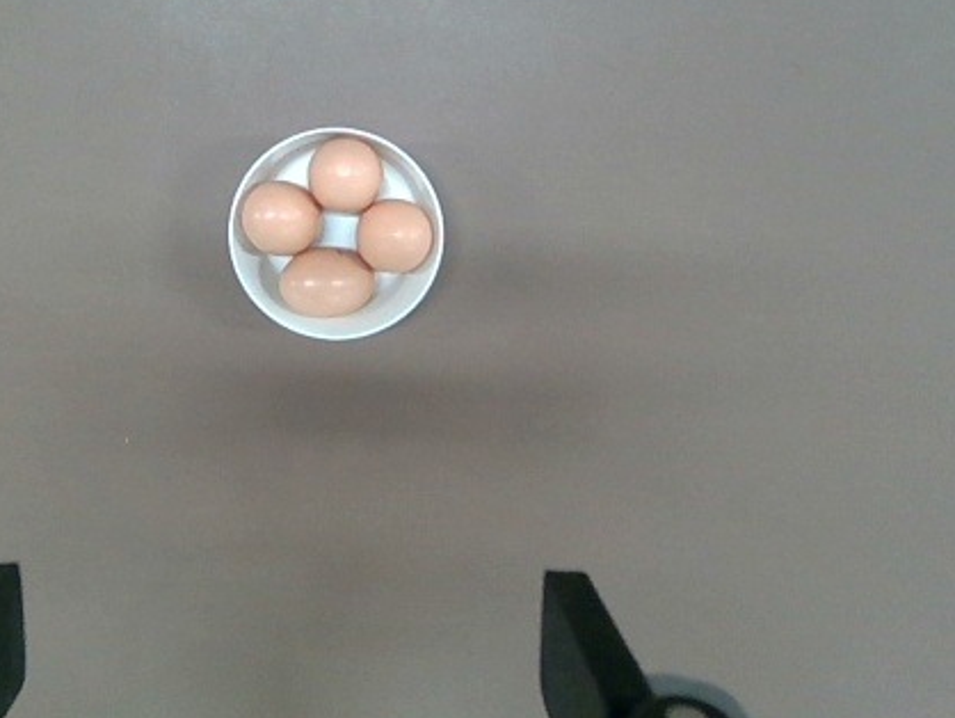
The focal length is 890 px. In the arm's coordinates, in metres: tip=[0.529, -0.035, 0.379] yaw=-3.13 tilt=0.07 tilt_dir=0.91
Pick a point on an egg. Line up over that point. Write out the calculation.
Egg: at (325, 284)
Going straight down, the gripper lands at: (349, 269)
Gap right in the picture ≈ -0.013 m
Gap up in the picture ≈ -0.007 m
Picture right, in the arm's axes = (cos(yaw), sin(yaw)) = (cos(-3.13), sin(-3.13)) = (-1.000, -0.012)
Picture up, in the arm's axes = (-sin(yaw), cos(yaw)) = (0.012, -1.000)
Move = gap right * picture right + gap up * picture up = -0.013 * (-1.000, -0.012) + (-0.007) * (0.012, -1.000) = (0.013, 0.007) m
Goal = tip + move = (0.529, -0.035) + (0.013, 0.007) = (0.542, -0.028) m
Length of the move = sqrt(0.013^2 + 0.007^2) = 0.015 m
Already lined up (within 0.02 m)? 0.015 < 0.02, so yes
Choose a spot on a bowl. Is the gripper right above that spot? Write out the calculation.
Bowl: at (284, 161)
Going straight down, the gripper lands at: (349, 269)
Gap right in the picture ≈ -0.037 m
Gap up in the picture ≈ 0.060 m
Picture right, in the arm's axes = (cos(yaw), sin(yaw)) = (cos(-3.13), sin(-3.13)) = (-1.000, -0.012)
Picture up, in the arm's axes = (-sin(yaw), cos(yaw)) = (0.012, -1.000)
Move = gap right * picture right + gap up * picture up = -0.037 * (-1.000, -0.012) + 0.060 * (0.012, -1.000) = (0.038, -0.060) m
Goal = tip + move = (0.529, -0.035) + (0.038, -0.060) = (0.567, -0.095) m
Length of the move = sqrt(0.038^2 + (-0.060)^2) = 0.071 m
Lined up (within 0.02 m)? 0.071 >= 0.02, so no
